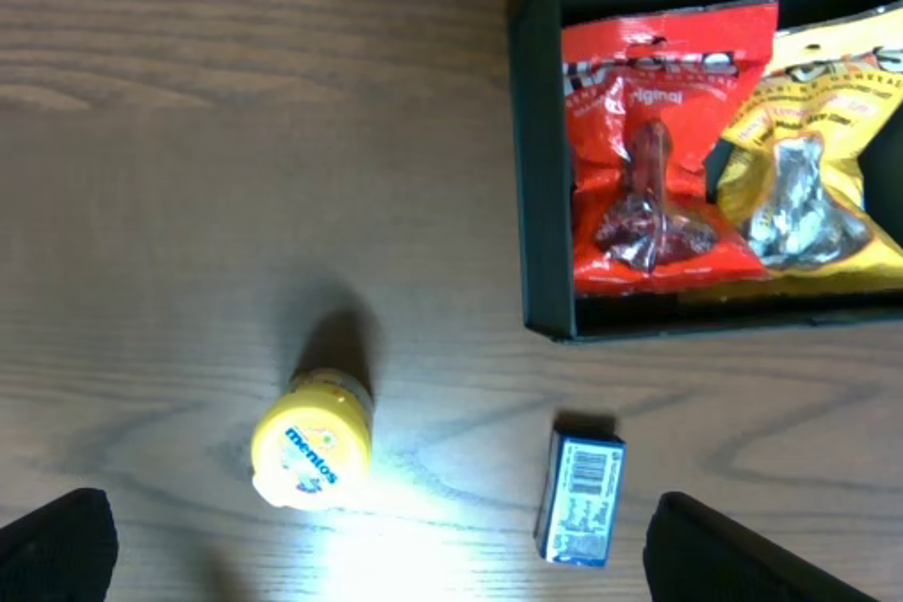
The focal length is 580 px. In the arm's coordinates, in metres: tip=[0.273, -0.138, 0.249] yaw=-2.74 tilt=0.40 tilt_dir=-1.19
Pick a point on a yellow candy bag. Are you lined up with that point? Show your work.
Yellow candy bag: at (852, 61)
Spot straight below the gripper: (370, 347)
Gap right in the picture ≈ 0.240 m
Gap up in the picture ≈ 0.152 m
Picture right, in the arm's axes = (cos(yaw), sin(yaw)) = (cos(-2.74), sin(-2.74)) = (-0.920, -0.391)
Picture up, in the arm's axes = (-sin(yaw), cos(yaw)) = (0.391, -0.920)
Move = gap right × picture right + gap up × picture up = 0.240 × (-0.920, -0.391) + 0.152 × (0.391, -0.920) = (-0.161, -0.234) m
Goal = tip + move = (0.273, -0.138) + (-0.161, -0.234) = (0.112, -0.372) m
Distance to move = √((-0.161)² + (-0.234)²) = 0.284 m
Lined up (within 0.02 m)? 0.284 ≥ 0.02, so no
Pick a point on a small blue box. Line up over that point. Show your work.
Small blue box: at (586, 460)
Spot straight below the gripper: (370, 347)
Gap right in the picture ≈ 0.126 m
Gap up in the picture ≈ -0.062 m
Picture right, in the arm's axes = (cos(yaw), sin(yaw)) = (cos(-2.74), sin(-2.74)) = (-0.920, -0.391)
Picture up, in the arm's axes = (-sin(yaw), cos(yaw)) = (0.391, -0.920)
Move = gap right × picture right + gap up × picture up = 0.126 × (-0.920, -0.391) + (-0.062) × (0.391, -0.920) = (-0.140, 0.008) m
Goal = tip + move = (0.273, -0.138) + (-0.140, 0.008) = (0.133, -0.130) m
Distance to move = √((-0.140)² + 0.008²) = 0.140 m
Already lined up (within 0.02 m)? 0.140 ≥ 0.02, so no
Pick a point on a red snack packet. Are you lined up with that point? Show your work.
Red snack packet: at (661, 75)
Spot straight below the gripper: (370, 347)
Gap right in the picture ≈ 0.145 m
Gap up in the picture ≈ 0.144 m
Picture right, in the arm's axes = (cos(yaw), sin(yaw)) = (cos(-2.74), sin(-2.74)) = (-0.920, -0.391)
Picture up, in the arm's axes = (-sin(yaw), cos(yaw)) = (0.391, -0.920)
Move = gap right × picture right + gap up × picture up = 0.145 × (-0.920, -0.391) + 0.144 × (0.391, -0.920) = (-0.077, -0.189) m
Goal = tip + move = (0.273, -0.138) + (-0.077, -0.189) = (0.196, -0.327) m
Distance to move = √((-0.077)² + (-0.189)²) = 0.204 m
Lined up (within 0.02 m)? 0.204 ≥ 0.02, so no
